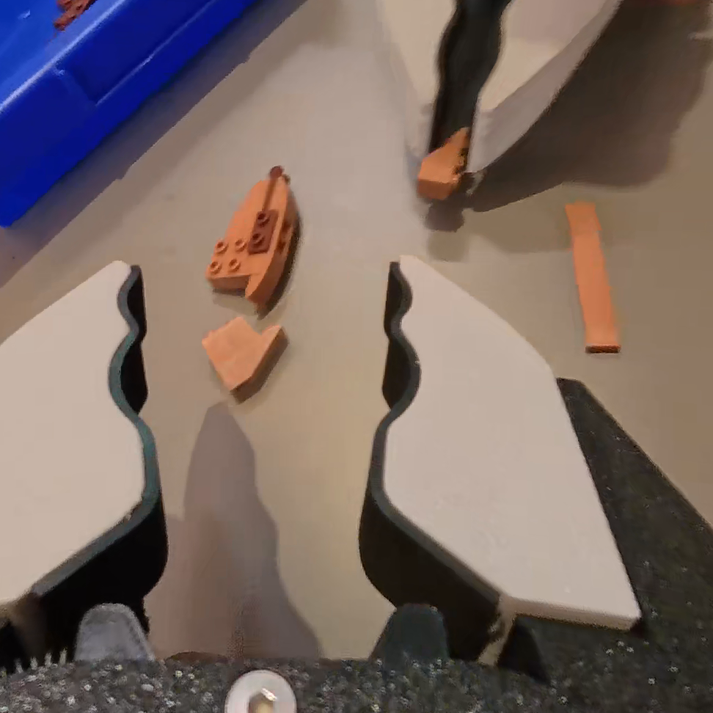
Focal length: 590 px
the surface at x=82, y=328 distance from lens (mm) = 96
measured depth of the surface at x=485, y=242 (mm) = 190
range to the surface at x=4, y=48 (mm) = 287
